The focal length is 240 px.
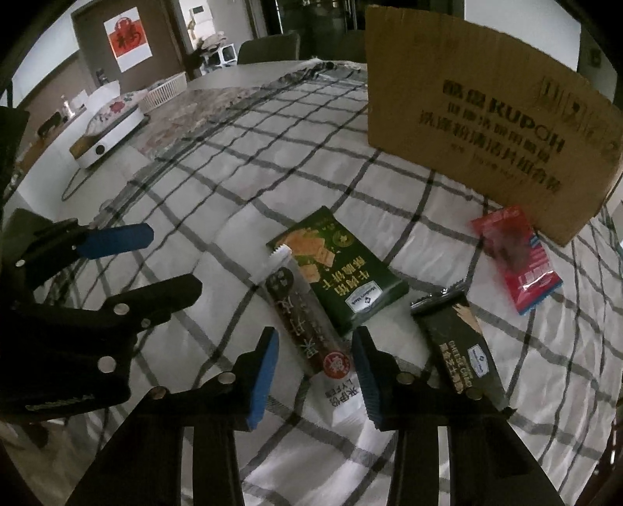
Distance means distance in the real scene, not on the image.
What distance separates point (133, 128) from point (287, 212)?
0.632 meters

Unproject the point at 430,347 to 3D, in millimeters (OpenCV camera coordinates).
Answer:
(65, 45, 120)

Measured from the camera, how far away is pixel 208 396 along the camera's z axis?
0.206ft

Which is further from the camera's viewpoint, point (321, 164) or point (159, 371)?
point (321, 164)

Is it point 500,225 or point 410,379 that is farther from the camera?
point 500,225

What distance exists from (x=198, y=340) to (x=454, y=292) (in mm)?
164

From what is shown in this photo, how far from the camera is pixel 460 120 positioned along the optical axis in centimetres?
13.5

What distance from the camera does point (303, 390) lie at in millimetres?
116

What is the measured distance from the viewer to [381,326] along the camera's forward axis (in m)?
0.132

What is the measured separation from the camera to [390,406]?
6.3 centimetres

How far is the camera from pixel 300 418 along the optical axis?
10.8 cm

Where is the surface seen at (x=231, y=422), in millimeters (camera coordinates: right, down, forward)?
(-24, 44, 56)

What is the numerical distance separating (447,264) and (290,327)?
110mm

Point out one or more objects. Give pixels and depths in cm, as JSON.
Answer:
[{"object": "green cracker pack", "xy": [339, 269], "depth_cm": 14.1}, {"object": "red pack", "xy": [514, 257], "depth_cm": 12.7}, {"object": "long dark snack bar", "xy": [302, 311], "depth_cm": 12.5}, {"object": "cardboard box", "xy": [467, 117], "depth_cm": 12.8}, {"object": "black pack", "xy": [460, 346], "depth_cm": 11.0}]

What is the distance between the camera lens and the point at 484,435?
0.142 ft

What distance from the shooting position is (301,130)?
0.839ft

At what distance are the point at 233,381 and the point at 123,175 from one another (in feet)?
1.417

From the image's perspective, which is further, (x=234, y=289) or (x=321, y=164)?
(x=321, y=164)
